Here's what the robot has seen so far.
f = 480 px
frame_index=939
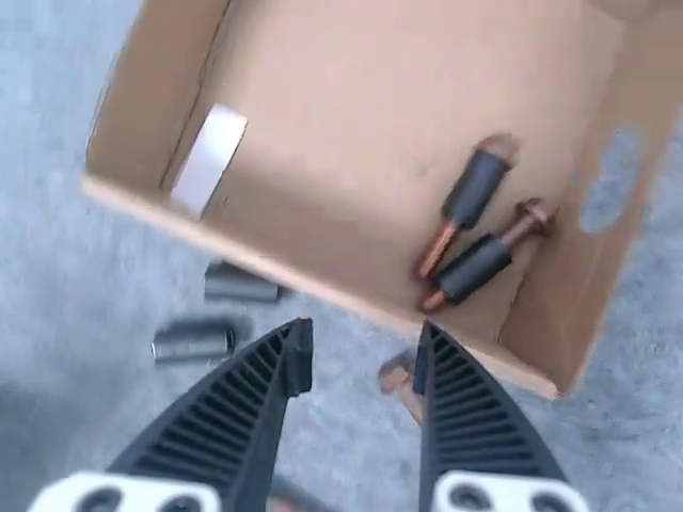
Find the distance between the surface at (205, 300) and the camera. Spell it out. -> twenty-three centimetres
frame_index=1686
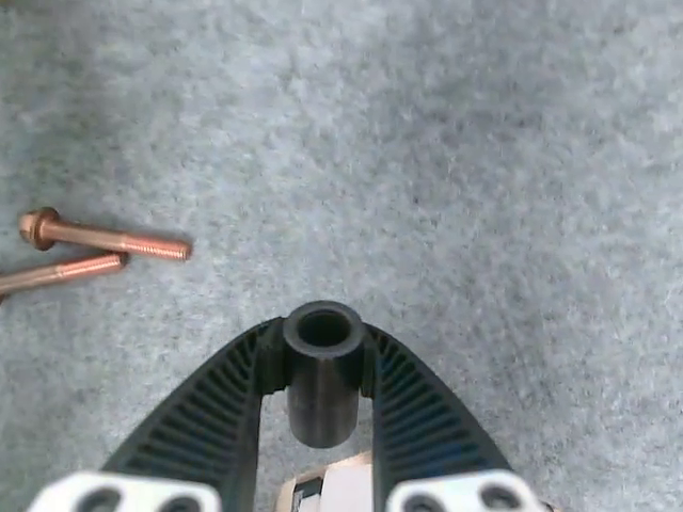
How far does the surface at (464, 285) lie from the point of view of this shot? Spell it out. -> twenty-three centimetres
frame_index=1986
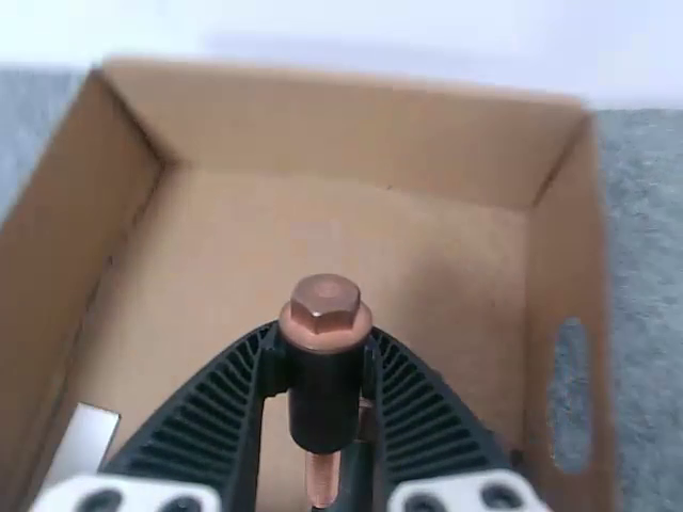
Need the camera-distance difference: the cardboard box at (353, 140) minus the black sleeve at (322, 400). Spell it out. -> nine centimetres
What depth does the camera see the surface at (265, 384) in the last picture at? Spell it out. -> eleven centimetres
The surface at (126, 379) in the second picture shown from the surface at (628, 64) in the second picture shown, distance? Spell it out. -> twenty-eight centimetres
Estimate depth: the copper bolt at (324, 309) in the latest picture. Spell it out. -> eleven centimetres
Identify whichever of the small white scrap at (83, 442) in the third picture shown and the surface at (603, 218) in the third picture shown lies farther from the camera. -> the small white scrap at (83, 442) in the third picture shown
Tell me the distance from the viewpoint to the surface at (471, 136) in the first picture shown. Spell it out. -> twenty-four centimetres
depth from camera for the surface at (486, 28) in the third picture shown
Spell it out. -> twenty-four centimetres
